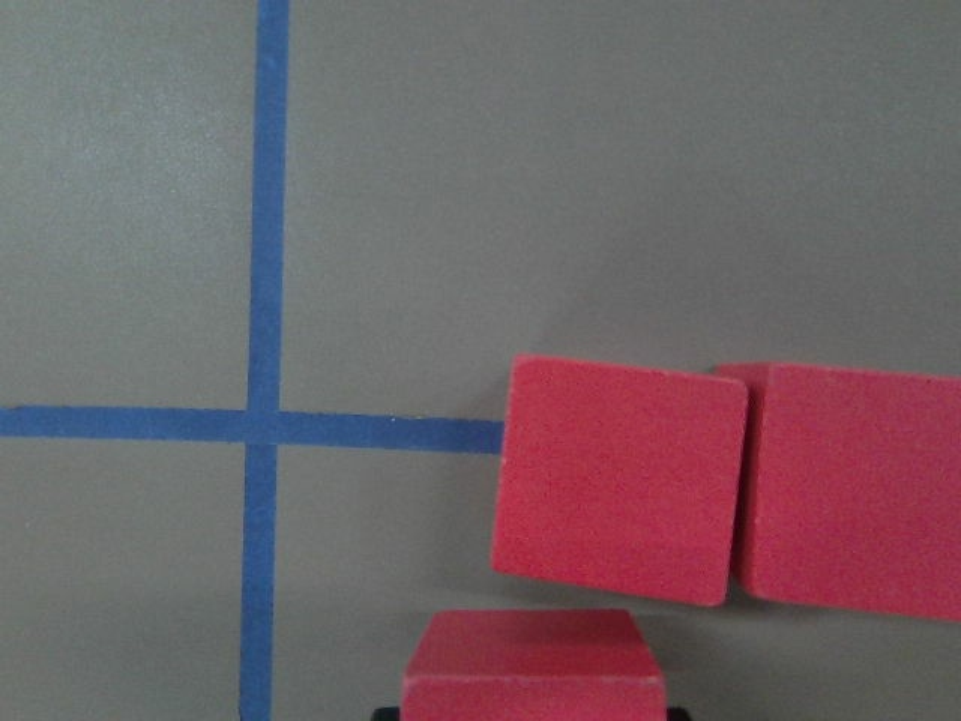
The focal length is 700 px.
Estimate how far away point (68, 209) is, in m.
0.218
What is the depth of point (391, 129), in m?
0.206
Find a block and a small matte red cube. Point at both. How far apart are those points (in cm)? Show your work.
Block: at (622, 458), depth: about 15.0 cm
Small matte red cube: at (482, 664), depth: about 14.4 cm
Difference across the image: about 5.1 cm
Depth difference = 15.0 - 14.4 = 0.6 cm
Straight-line distance = sqrt(difference across the image^2 + depth difference^2) = sqrt(5.1^2 + 0.6^2) = 5.1 cm
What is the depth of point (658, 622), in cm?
19.8
